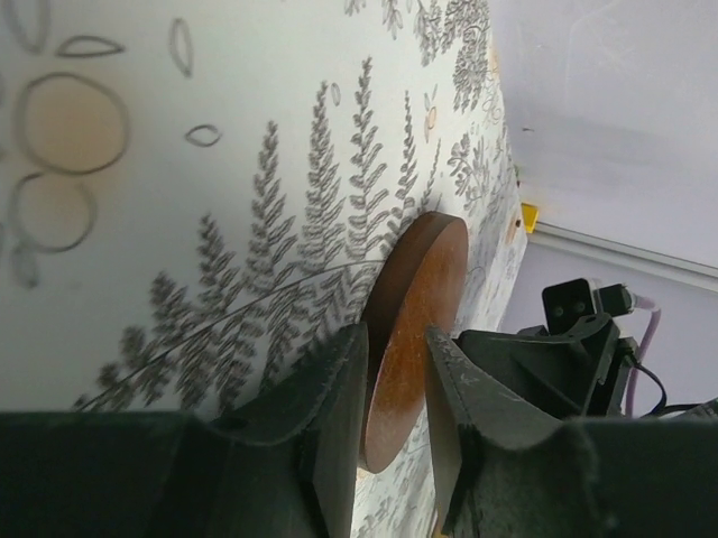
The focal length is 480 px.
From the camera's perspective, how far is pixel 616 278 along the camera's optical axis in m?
0.66

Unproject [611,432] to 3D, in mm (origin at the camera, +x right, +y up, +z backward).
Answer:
(18, -11, -32)

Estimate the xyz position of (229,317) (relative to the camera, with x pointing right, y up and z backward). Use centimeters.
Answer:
(-2.4, -0.9, -9.1)

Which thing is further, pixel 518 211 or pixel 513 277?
pixel 513 277

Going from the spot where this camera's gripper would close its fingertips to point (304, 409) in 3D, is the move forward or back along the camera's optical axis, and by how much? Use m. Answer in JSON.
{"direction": "back", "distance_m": 0.066}

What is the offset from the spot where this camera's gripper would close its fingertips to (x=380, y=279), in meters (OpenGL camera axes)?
(-0.003, 0.017, -0.006)

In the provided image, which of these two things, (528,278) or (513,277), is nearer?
(513,277)

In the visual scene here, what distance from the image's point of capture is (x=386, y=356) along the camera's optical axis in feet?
0.49

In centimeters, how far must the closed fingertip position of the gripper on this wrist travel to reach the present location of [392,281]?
1.7

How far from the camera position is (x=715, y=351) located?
604mm

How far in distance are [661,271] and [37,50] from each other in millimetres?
729

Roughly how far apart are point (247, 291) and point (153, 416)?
0.06 m

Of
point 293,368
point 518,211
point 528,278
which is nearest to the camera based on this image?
point 293,368

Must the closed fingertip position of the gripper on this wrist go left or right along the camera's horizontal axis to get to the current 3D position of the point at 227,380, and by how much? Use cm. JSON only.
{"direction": "left", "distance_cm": 3.6}

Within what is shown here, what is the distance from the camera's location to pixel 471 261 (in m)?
0.31

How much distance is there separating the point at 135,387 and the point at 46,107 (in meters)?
0.04

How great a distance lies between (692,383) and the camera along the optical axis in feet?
2.00

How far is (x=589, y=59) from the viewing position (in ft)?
0.78

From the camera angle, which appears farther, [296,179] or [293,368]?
[293,368]

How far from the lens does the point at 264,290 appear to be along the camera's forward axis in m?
0.10

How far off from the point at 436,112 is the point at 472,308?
0.782 ft

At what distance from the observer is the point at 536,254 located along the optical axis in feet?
2.30

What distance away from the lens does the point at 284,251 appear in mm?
101

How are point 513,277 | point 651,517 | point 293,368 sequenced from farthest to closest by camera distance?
point 513,277 > point 293,368 > point 651,517

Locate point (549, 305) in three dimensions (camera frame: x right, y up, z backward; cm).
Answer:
(14.6, -2.8, -35.7)

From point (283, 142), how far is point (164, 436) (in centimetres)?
6.6
